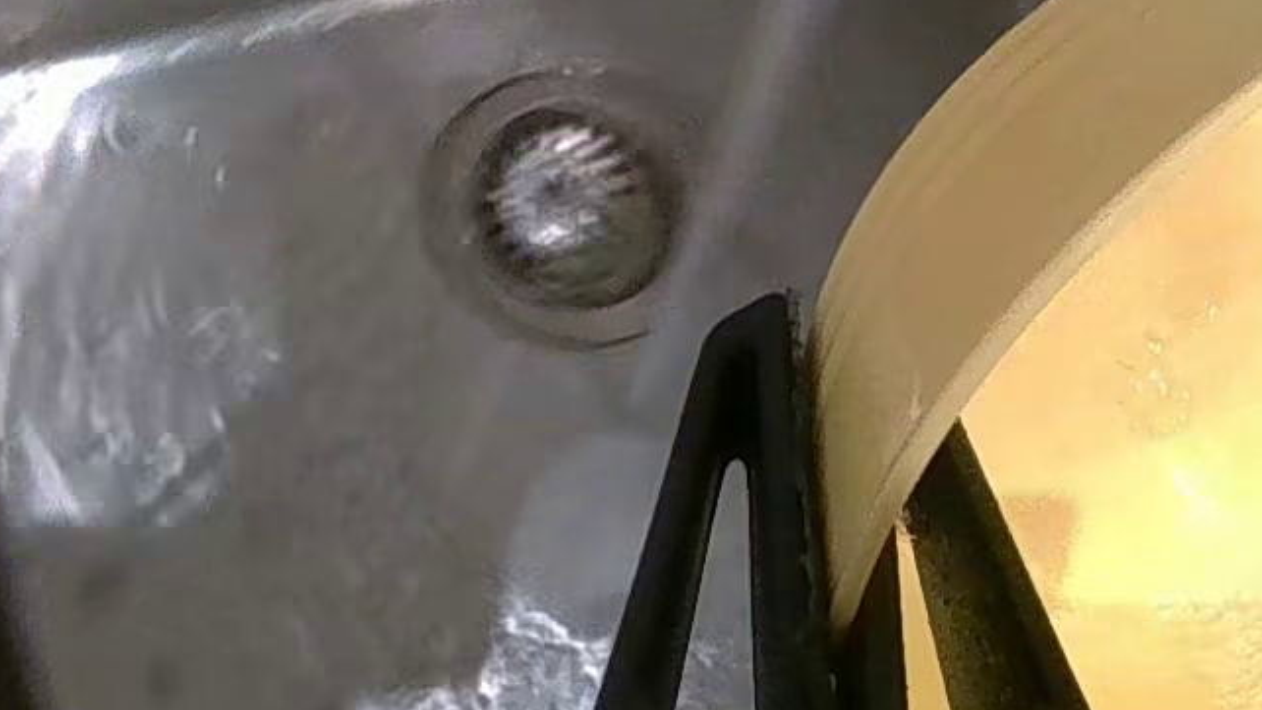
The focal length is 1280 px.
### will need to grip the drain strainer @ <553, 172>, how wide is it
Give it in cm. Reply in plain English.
The width of the drain strainer @ <553, 172> is 10.0 cm.

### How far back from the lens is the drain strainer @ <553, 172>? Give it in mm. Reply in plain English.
The drain strainer @ <553, 172> has a depth from the camera of 513 mm.

